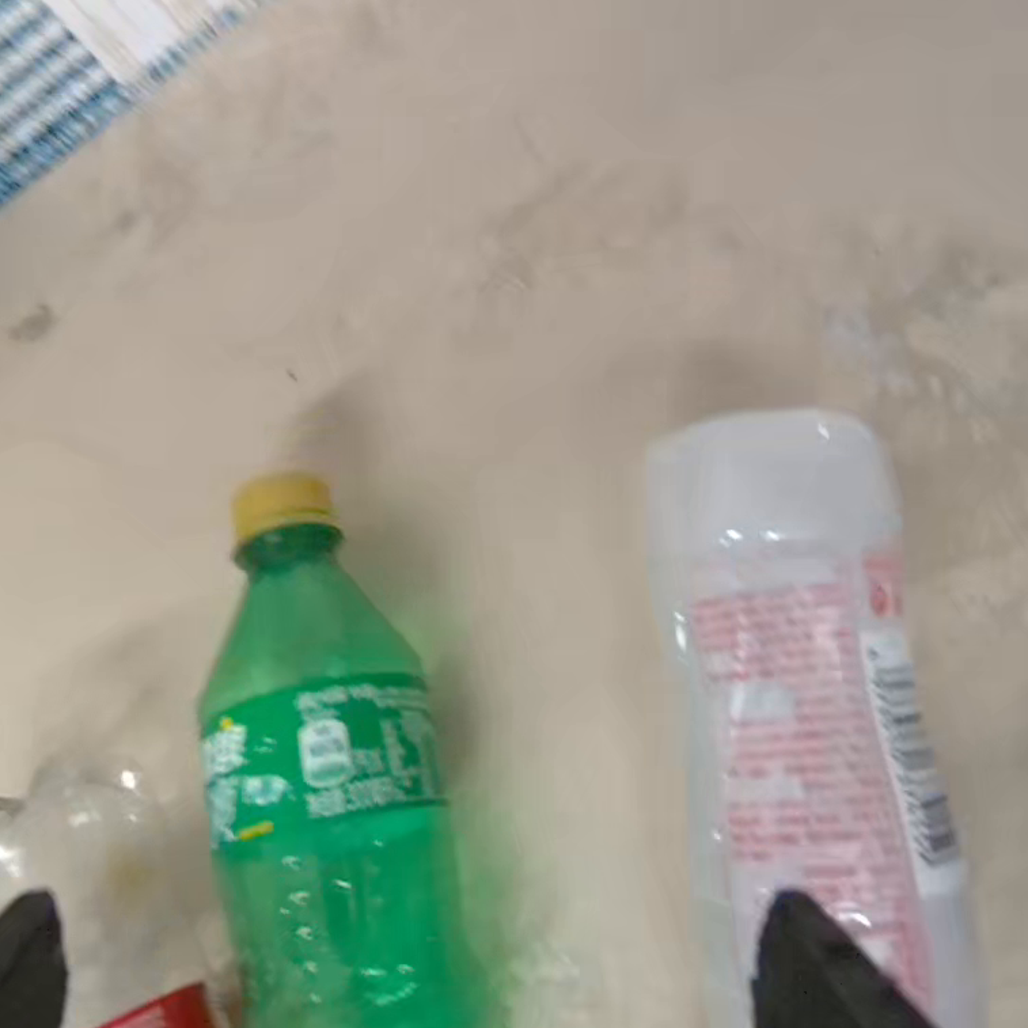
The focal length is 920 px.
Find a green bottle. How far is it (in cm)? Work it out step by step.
Position in the image: (345, 867)
Opposite edges: (214, 862), (450, 811)
Span in the image = sqrt((450 - 214)^2 + (862 - 811)^2) = 241 px
Actual span ≈ 5.8 cm
Distance = focal length * actual span / span in the image = 920 * 5.8 / 241 = 22.1 cm
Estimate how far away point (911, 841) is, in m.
0.182
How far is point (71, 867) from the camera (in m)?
0.278
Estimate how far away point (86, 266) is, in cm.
38.1
